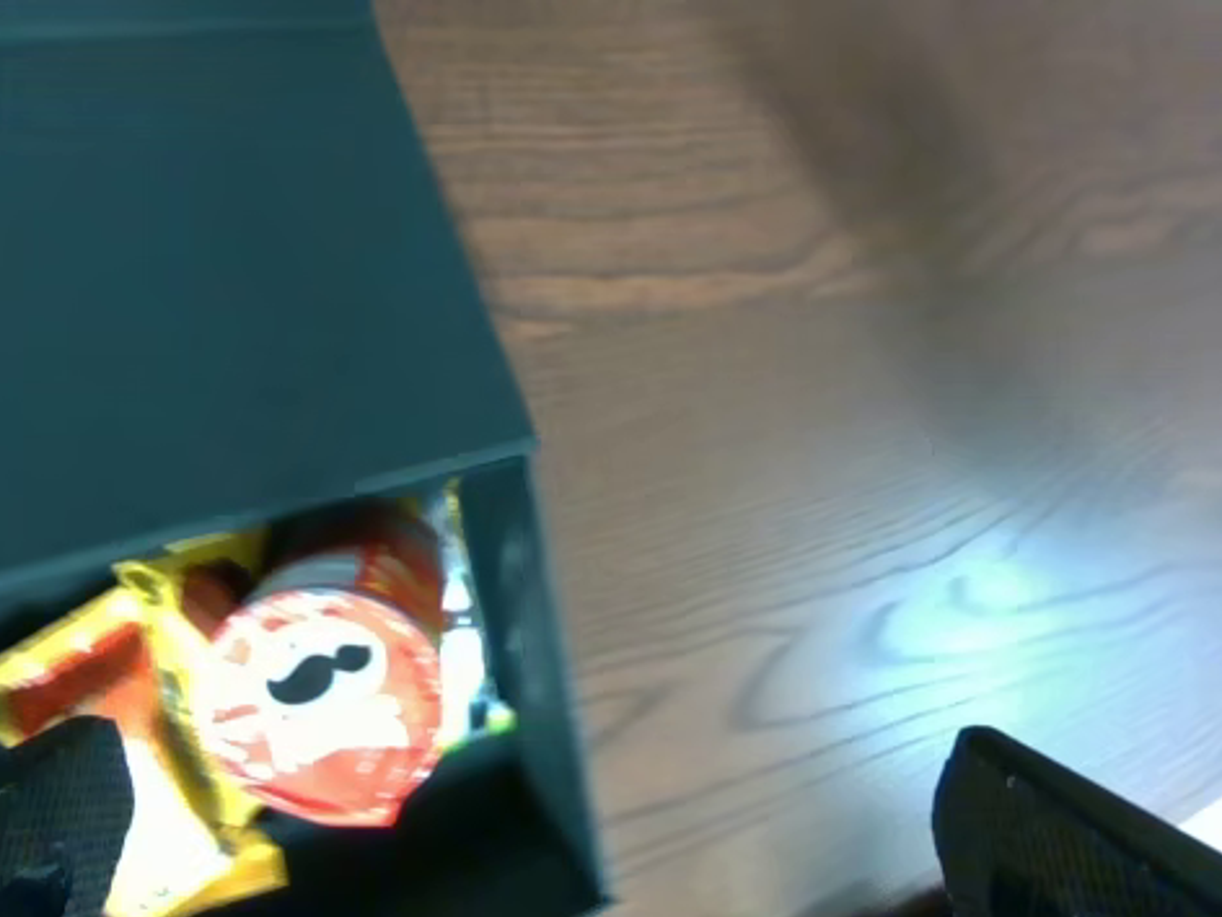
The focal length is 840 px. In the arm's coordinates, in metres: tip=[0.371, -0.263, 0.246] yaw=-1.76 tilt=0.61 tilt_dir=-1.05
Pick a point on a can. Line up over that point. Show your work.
Can: pixel (322, 713)
Going straight down, the gripper lands at: (249, 539)
Gap right in the picture ≈ 0.015 m
Gap up in the picture ≈ -0.047 m
Picture right, in the arm's axes = (cos(yaw), sin(yaw)) = (cos(-1.76), sin(-1.76)) = (-0.188, -0.982)
Picture up, in the arm's axes = (-sin(yaw), cos(yaw)) = (0.982, -0.188)
Move = gap right × picture right + gap up × picture up = 0.015 × (-0.188, -0.982) + (-0.047) × (0.982, -0.188) = (-0.049, -0.006) m
New position = tip + move = (0.371, -0.263) + (-0.049, -0.006) = (0.322, -0.269) m
Distance to move = √((-0.049)² + (-0.006)²) = 0.049 m
Lined up before the move (within 0.02 m)? 0.049 ≥ 0.02, so no
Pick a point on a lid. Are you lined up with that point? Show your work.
Lid: pixel (138, 340)
Going straight down, the gripper lands at: (249, 539)
Gap right in the picture ≈ -0.026 m
Gap up in the picture ≈ 0.058 m
Picture right, in the arm's axes = (cos(yaw), sin(yaw)) = (cos(-1.76), sin(-1.76)) = (-0.188, -0.982)
Picture up, in the arm's axes = (-sin(yaw), cos(yaw)) = (0.982, -0.188)
Move = gap right × picture right + gap up × picture up = -0.026 × (-0.188, -0.982) + 0.058 × (0.982, -0.188) = (0.062, 0.015) m
New position = tip + move = (0.371, -0.263) + (0.062, 0.015) = (0.433, -0.248) m
Distance to move = √(0.062² + 0.015²) = 0.064 m
Lined up (within 0.02 m)? 0.064 ≥ 0.02, so no
